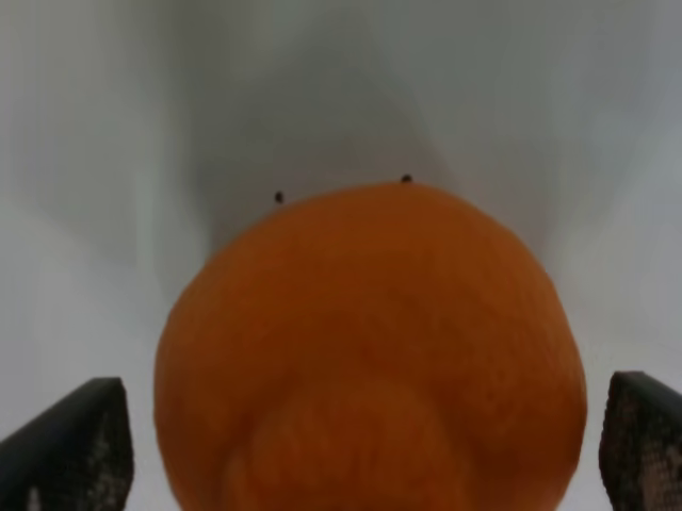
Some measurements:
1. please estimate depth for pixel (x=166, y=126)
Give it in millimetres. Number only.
158
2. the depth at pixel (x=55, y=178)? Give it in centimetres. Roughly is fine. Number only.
16
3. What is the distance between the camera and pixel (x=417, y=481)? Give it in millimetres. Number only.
97
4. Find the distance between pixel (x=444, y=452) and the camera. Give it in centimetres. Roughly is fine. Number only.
10
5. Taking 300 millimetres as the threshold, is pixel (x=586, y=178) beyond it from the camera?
nope
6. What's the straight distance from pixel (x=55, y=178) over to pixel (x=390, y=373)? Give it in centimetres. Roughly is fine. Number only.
10
